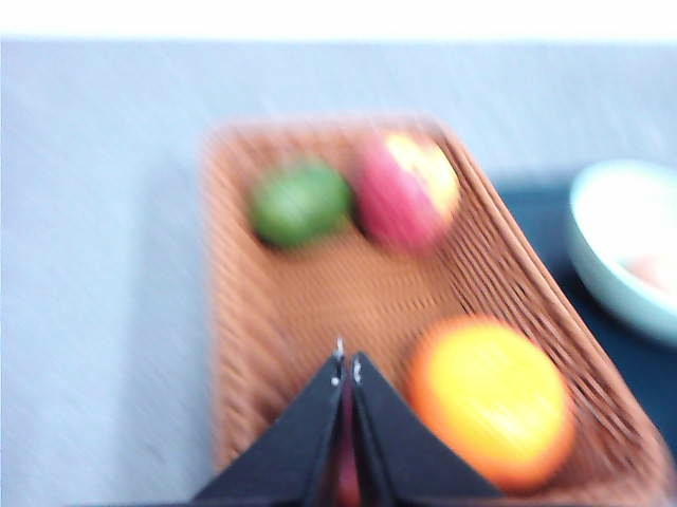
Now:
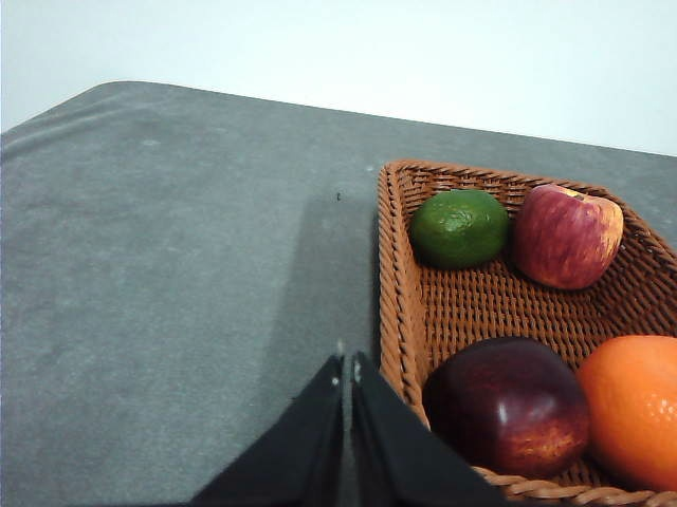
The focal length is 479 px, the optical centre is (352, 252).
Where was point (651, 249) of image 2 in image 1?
[486, 210]
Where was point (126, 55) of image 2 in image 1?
out of view
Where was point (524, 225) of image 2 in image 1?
[367, 204]
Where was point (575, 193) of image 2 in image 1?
[411, 165]
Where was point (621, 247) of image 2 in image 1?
[459, 207]
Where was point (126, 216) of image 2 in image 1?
out of view
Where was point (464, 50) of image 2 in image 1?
out of view
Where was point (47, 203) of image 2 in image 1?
out of view
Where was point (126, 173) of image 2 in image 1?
out of view
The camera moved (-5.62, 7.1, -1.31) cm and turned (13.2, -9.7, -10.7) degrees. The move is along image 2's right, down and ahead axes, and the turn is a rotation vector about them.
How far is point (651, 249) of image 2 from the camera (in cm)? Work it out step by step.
Match in image 1: (486, 210)
Lens distortion: small
With the camera's turn undone = (486, 210) rotated by (-13.2, 9.7, 10.7) degrees = (576, 357)
Parallax in y = 357 - 249 = 108 px
Pixels from centre = 357 - 252 = 105 px
Depth = (focal length × move down - pixels from centre × move ahead) / parallax = (479 × 7.1 - 105 × (-1.31)) / 108 = (3400.9 - (-137.55)) / 108 = 3538.45 / 108 = 32.8 cm
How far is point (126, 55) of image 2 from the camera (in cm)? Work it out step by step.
Match in image 1: out of view, so can't triangulate
Depth by eye ≈ 69.4 cm
